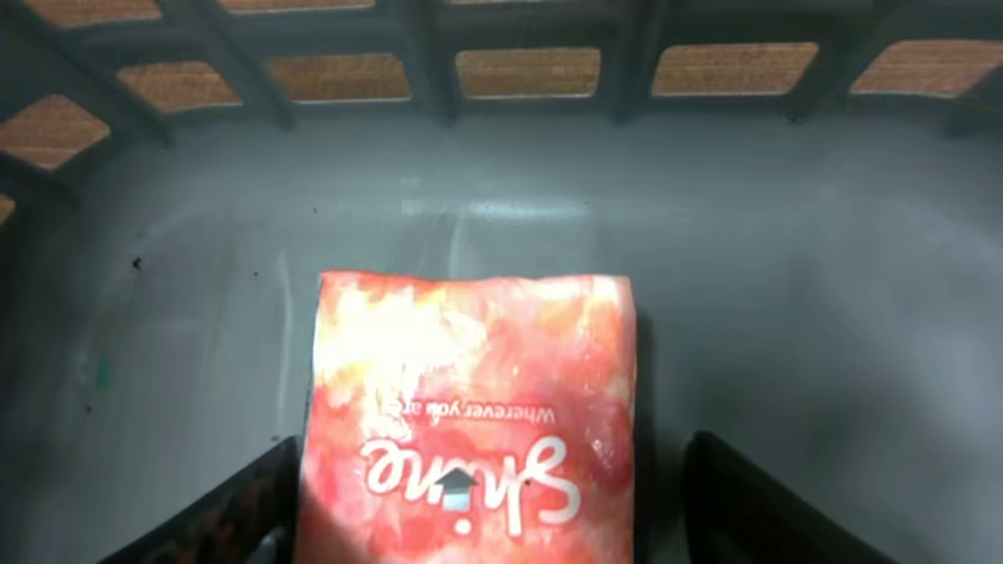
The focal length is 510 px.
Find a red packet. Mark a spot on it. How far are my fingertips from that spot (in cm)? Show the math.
Where the fingertips would meet: at (497, 462), depth ≈ 9.5 cm
Red packet: at (467, 455), depth ≈ 8.0 cm
Ahead = object depth − fingertip depth = 8.0 − 9.5 = -1.5 cm
Right of the fingertips ≈ -0.5 cm
Down from the fingertips ≈ -0.6 cm
Total distance = √(ahead² + right² + down²) = √((-1.5)² + (-0.5)² + (-0.6)²) = 1.7 cm
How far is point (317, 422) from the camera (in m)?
0.08
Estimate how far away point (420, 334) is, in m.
0.09
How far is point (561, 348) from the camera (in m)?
0.08
